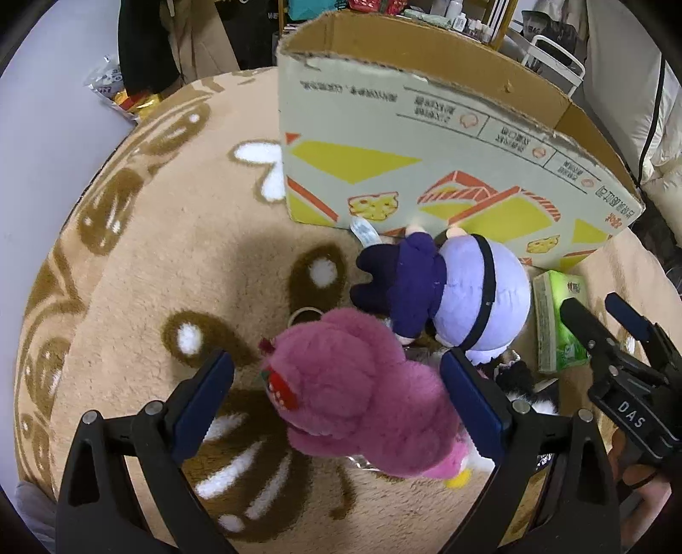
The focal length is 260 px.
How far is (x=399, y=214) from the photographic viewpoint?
145mm

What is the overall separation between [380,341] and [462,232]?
0.09m

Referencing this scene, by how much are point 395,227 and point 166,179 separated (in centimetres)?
19.7

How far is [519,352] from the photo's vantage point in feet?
0.49

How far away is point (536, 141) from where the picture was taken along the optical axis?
0.252 ft

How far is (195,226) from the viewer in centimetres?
16.4

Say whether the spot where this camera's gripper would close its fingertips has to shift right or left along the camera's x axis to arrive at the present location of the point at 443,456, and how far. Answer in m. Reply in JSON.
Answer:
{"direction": "right", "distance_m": 0.043}

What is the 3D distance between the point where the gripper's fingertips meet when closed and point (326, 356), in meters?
0.03

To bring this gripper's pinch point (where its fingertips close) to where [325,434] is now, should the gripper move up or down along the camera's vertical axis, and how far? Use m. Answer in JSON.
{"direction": "down", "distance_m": 0.031}

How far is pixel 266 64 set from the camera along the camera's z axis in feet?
2.29

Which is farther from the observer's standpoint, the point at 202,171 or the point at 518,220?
the point at 202,171

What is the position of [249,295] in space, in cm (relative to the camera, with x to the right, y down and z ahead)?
(-5.1, 1.0, 14.8)

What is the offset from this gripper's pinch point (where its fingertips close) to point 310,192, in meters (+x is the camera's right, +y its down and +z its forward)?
(-0.014, -0.081, 0.006)

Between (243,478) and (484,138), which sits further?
(243,478)

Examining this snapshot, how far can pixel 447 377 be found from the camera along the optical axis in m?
0.10

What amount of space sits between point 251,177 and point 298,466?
0.20 metres

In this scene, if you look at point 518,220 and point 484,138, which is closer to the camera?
point 484,138

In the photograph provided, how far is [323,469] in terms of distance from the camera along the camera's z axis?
0.399 ft

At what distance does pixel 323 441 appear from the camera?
0.10 m

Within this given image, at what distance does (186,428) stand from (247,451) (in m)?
0.08

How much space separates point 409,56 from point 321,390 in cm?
24.3

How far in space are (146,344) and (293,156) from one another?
14.3 centimetres

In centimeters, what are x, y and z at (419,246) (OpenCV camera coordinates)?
(4.4, -1.7, 13.6)

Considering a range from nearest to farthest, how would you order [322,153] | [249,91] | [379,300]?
[322,153]
[379,300]
[249,91]

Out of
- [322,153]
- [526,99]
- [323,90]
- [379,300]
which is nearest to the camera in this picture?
[323,90]

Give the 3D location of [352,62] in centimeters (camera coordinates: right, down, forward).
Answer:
(0.5, -7.3, 6.7)

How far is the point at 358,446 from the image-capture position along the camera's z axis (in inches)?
3.76
